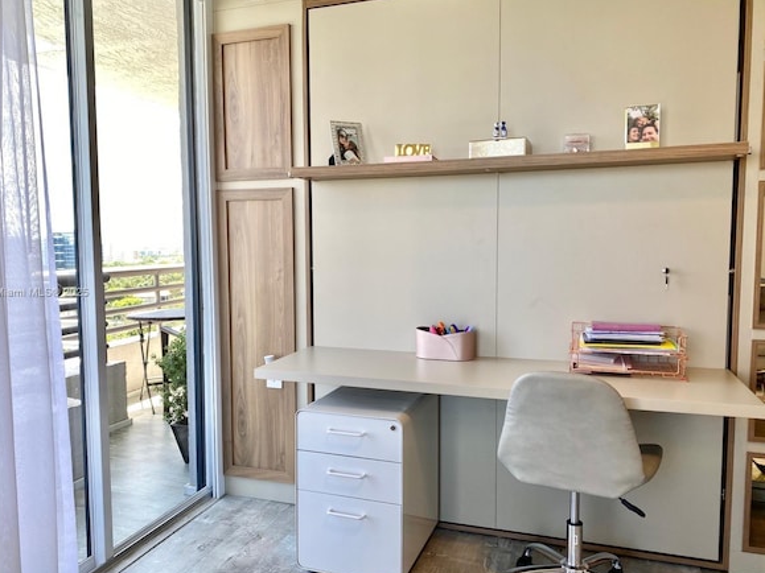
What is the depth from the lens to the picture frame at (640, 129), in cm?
239.1
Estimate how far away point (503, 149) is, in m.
2.51
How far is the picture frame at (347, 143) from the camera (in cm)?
280.9
